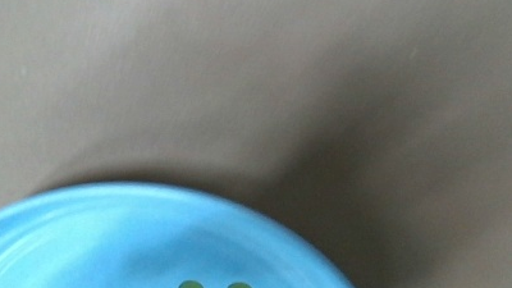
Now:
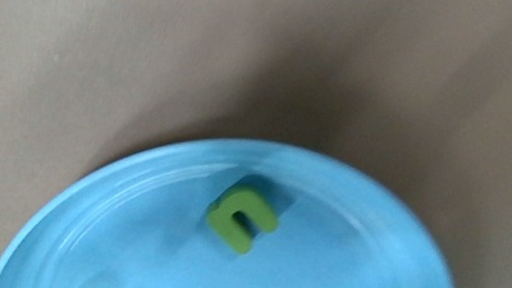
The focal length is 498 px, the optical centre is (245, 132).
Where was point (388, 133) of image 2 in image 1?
[359, 210]
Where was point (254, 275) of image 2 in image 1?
out of view
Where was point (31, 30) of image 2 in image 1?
[3, 37]
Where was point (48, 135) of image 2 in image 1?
[2, 146]
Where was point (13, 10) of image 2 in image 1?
out of view
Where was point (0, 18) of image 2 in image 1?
out of view
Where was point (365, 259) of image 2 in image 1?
out of view
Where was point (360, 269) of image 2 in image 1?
out of view
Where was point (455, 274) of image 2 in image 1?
out of view
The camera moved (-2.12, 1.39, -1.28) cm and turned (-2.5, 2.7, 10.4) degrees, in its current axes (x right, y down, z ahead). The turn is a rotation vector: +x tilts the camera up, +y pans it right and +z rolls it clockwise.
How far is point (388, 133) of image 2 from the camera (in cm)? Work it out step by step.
In image 1: (359, 210)
Lens distortion: small
Without the rotation = (359, 210) rotated by (2.5, -2.7, -10.4) degrees = (344, 168)
Shift in x = 344 - 388 = -44 px
Pixels from centre = 344 - 245 = 99 px
Depth = (focal length × move right - pixels from centre × move ahead) / shift = (498 × (-2.12) - 99 × (-1.28)) / (-44) = (-1055.76 - (-126.72)) / (-44) = -929.04 / (-44) = 21.1 cm
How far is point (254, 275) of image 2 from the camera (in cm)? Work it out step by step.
In image 1: out of view, so can't triangulate
Estimated depth ≈ 21.5 cm
